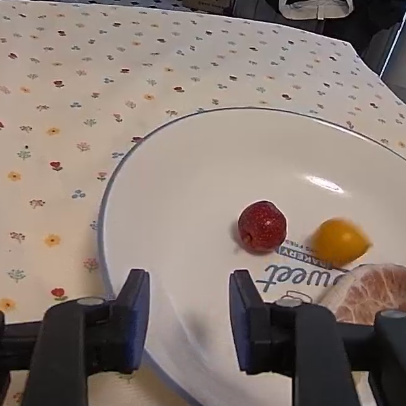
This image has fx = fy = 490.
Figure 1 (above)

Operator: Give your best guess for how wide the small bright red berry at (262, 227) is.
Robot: 2.5 cm
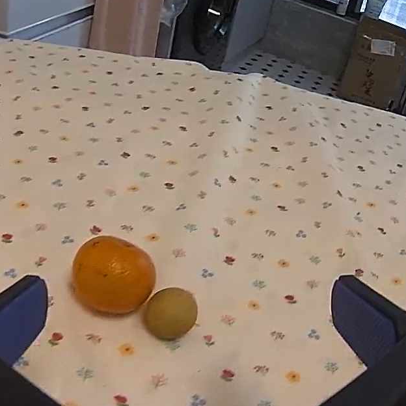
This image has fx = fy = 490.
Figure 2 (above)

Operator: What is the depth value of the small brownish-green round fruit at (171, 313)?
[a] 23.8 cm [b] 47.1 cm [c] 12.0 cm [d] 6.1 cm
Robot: a
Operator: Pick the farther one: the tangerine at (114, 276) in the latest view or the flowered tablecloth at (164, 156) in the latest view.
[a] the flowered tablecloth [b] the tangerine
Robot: a
